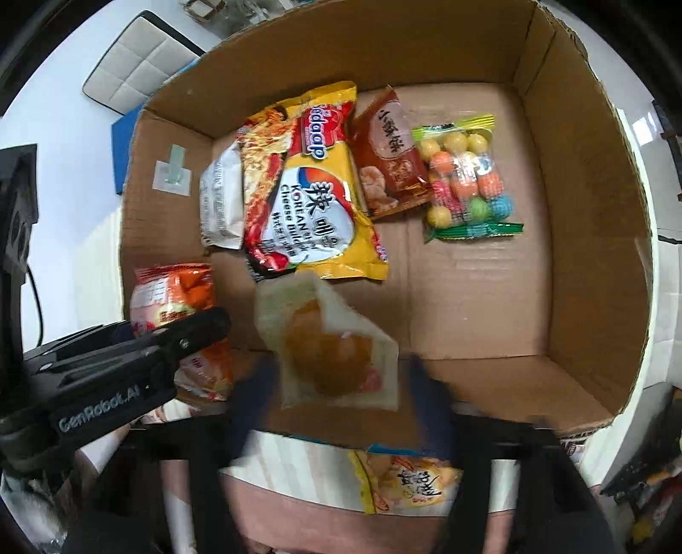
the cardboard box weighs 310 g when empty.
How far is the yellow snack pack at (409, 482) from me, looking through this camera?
0.182 m.
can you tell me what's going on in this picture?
a robot's grippers are around an open cardboard box with several snack packets in it, and one blurry packet is near the gripper at the front.
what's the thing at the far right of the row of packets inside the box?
a clear bag of colourful round balls
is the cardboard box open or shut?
the box is open at the top.
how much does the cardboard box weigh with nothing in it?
310 g
